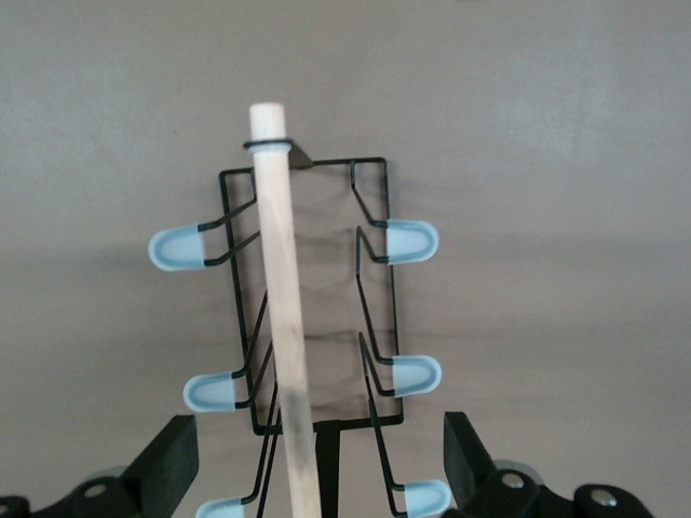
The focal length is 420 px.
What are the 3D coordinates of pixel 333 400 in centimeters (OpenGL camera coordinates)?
(-1.4, -12.1, -36.9)

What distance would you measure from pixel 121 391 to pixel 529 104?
1.369 ft

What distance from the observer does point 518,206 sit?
341 mm

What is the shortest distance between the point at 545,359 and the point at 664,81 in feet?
0.79

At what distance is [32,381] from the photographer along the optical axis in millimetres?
361

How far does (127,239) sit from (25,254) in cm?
8.6

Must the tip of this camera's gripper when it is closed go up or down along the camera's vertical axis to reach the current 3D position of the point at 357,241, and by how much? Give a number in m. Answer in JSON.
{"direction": "up", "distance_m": 0.081}

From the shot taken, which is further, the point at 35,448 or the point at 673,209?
the point at 35,448

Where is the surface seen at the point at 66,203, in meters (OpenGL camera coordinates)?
(-0.228, 0.049, -0.334)

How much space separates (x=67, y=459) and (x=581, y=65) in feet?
1.80

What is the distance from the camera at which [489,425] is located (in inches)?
14.80

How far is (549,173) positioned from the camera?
0.34m

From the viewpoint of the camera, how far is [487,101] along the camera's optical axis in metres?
0.33

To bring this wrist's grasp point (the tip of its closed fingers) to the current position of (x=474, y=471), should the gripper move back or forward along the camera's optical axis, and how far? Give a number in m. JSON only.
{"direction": "back", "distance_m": 0.050}

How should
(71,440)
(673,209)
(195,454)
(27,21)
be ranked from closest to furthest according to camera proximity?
(195,454)
(27,21)
(673,209)
(71,440)

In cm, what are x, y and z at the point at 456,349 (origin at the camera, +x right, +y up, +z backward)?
(9.3, -7.4, -36.2)

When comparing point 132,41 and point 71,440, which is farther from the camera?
point 71,440

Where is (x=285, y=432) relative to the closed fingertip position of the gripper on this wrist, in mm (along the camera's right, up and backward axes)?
(-17, -12, -19)

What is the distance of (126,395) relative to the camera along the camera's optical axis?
36.5 centimetres

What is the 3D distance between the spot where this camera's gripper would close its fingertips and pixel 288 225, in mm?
79

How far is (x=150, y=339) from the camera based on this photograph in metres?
0.36

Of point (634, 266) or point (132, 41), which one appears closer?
point (132, 41)

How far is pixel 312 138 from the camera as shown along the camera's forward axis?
1.077 ft

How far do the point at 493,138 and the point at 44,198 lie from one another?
0.36 m

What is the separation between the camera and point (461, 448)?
0.12 metres

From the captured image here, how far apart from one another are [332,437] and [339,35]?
33.1 cm

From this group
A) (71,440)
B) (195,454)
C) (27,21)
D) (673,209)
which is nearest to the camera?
(195,454)
